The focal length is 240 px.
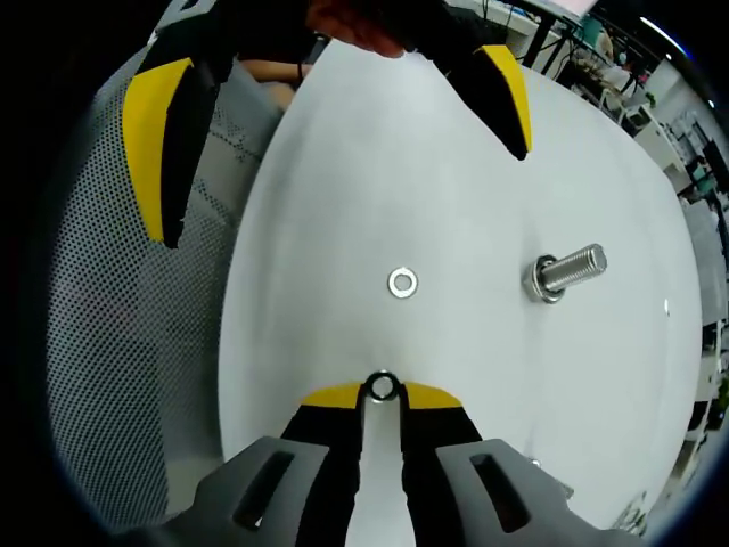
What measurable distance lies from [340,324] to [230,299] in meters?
0.080

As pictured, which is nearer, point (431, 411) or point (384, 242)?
point (431, 411)

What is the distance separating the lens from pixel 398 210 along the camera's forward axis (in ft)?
0.545

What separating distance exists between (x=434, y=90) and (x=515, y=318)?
0.252 m

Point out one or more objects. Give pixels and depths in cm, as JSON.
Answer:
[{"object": "washer", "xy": [384, 386], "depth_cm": 12.8}, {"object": "large bolt", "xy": [566, 275], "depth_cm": 11.6}]

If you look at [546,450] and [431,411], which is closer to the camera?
[431,411]

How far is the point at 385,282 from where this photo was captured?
0.153m

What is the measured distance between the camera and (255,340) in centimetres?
14.2

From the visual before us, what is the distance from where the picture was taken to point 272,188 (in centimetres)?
16.9

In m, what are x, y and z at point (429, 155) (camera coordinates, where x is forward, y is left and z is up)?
(0.180, -0.047, 0.103)

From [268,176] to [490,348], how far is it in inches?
8.35

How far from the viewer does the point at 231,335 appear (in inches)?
5.60

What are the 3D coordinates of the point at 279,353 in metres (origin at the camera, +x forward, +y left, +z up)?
(0.141, 0.060, -0.048)

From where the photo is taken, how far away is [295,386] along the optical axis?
13.6 cm

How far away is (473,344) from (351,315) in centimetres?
8.2

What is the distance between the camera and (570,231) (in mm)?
170

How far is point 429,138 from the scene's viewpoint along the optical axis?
0.186m
